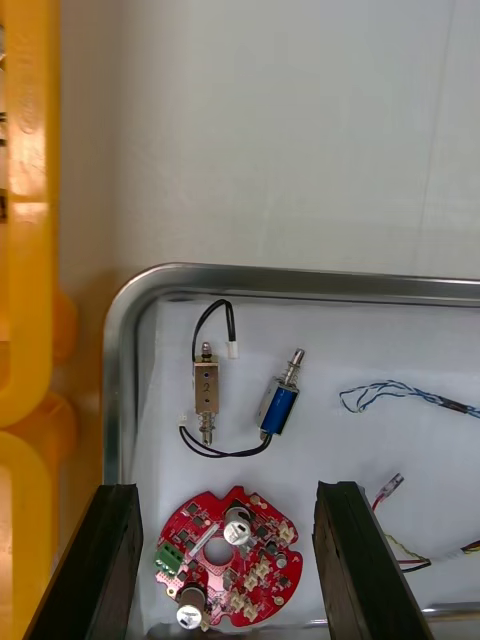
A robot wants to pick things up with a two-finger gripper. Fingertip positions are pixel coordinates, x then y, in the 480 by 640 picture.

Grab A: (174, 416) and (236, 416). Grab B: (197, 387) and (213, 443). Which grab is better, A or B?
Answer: A

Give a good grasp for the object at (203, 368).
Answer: [[176, 402], [234, 400]]

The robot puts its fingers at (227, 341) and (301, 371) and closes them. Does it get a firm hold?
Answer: No

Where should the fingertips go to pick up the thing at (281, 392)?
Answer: [[248, 399], [302, 412]]

